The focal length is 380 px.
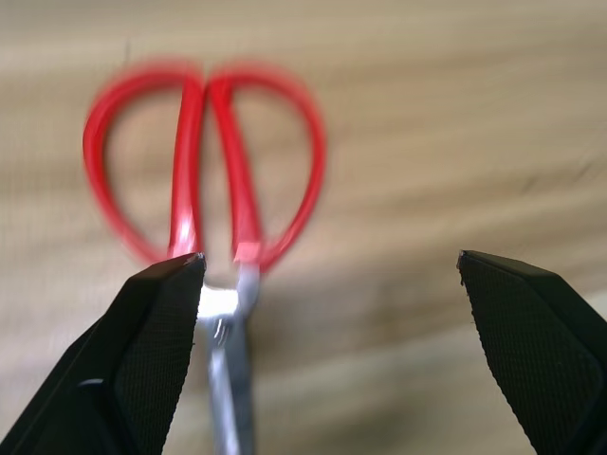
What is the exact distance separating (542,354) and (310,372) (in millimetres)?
78

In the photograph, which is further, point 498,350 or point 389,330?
point 389,330

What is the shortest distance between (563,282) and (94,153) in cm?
14.7

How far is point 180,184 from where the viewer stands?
0.133 metres

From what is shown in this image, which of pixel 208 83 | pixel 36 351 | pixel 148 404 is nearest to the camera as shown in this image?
pixel 148 404

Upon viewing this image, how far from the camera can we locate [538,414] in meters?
0.071

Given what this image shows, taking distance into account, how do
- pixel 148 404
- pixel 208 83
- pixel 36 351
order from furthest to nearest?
1. pixel 208 83
2. pixel 36 351
3. pixel 148 404

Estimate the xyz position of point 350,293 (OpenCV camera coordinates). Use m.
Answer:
(0.017, 0.023, 0.138)

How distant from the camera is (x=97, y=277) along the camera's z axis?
0.416 ft

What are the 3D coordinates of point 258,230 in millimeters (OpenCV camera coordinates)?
(-16, 0, 135)

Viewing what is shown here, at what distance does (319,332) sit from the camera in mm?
133

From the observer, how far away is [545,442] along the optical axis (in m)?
0.068

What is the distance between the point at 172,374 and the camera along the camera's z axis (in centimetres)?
7.7

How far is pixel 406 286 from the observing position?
0.140 m

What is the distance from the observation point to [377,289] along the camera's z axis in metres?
0.139

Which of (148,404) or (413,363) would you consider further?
(413,363)

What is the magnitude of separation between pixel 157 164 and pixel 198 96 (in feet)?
0.102

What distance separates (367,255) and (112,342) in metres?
0.099

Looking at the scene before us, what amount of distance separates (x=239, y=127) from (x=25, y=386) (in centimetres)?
11.4

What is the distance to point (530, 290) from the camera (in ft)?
0.239

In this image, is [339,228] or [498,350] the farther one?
[339,228]

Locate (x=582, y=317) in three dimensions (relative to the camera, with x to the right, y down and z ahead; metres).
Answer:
(0.049, 0.016, 0.066)

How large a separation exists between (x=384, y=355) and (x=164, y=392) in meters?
0.083
